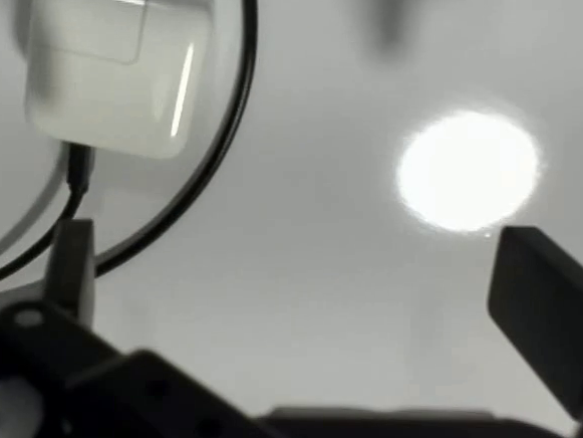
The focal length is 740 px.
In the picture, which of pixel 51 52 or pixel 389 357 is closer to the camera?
pixel 51 52

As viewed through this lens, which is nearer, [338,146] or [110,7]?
[110,7]

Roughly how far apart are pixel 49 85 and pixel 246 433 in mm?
126

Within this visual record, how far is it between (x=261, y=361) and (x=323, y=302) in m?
0.034

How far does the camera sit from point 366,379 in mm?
278

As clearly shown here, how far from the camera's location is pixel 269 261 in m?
0.250

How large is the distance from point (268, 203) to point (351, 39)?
0.058 meters

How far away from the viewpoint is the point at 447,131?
0.744ft

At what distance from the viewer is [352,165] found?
232 millimetres

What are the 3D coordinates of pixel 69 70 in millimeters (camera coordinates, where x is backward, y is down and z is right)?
(-180, -38, -56)

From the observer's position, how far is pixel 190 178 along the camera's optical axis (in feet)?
0.755

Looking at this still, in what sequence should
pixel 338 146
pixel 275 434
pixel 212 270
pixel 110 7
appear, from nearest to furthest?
pixel 275 434, pixel 110 7, pixel 338 146, pixel 212 270

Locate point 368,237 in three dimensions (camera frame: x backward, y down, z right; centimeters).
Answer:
(-24.6, 0.6, 2.4)

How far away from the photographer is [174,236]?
0.797 ft

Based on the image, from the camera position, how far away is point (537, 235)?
0.522 feet

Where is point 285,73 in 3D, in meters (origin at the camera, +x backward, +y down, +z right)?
(-0.215, -0.042, -0.002)

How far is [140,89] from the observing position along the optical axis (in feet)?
0.600

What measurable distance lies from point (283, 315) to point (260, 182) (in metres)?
0.054

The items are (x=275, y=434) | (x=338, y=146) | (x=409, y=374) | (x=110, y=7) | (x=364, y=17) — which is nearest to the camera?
(x=275, y=434)

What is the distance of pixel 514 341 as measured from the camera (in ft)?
0.534

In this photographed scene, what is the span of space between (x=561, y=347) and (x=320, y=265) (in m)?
0.112

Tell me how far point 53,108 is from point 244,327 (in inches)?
4.45

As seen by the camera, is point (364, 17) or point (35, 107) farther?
point (364, 17)
